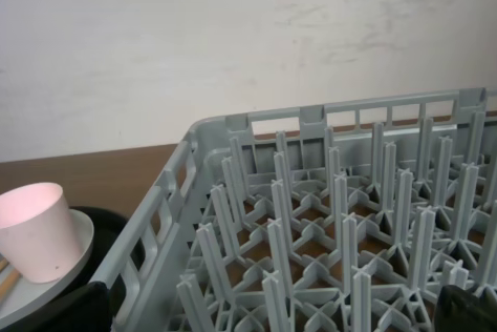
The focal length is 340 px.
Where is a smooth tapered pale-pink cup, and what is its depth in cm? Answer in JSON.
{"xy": [24, 228], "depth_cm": 29.9}
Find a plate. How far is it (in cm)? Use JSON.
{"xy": [28, 295], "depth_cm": 34.2}
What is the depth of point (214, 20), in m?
0.536
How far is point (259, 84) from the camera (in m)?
0.581
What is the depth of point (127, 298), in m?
0.240
